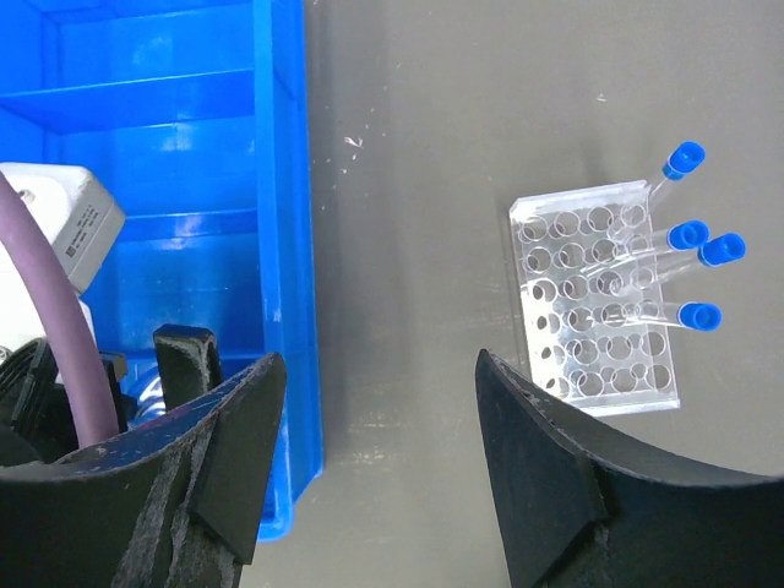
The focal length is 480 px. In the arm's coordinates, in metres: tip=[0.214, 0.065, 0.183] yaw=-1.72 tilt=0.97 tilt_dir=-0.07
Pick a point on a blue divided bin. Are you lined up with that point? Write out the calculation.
Blue divided bin: pixel (173, 97)
Where the gripper would land, going straight down: (414, 351)
Gap right in the image ≈ -0.151 m
Gap up in the image ≈ 0.160 m
Image right, in the arm's axes = (cos(yaw), sin(yaw)) = (cos(-1.72), sin(-1.72)) = (-0.149, -0.989)
Image up, in the arm's axes = (-sin(yaw), cos(yaw)) = (0.989, -0.149)
Move = gap right × image right + gap up × image up = -0.151 × (-0.149, -0.989) + 0.160 × (0.989, -0.149) = (0.181, 0.125) m
New position = tip + move = (0.214, 0.065) + (0.181, 0.125) = (0.395, 0.190) m
Distance to move = √(0.181² + 0.125²) = 0.220 m
Lined up (within 0.02 m)? 0.220 ≥ 0.02, so no
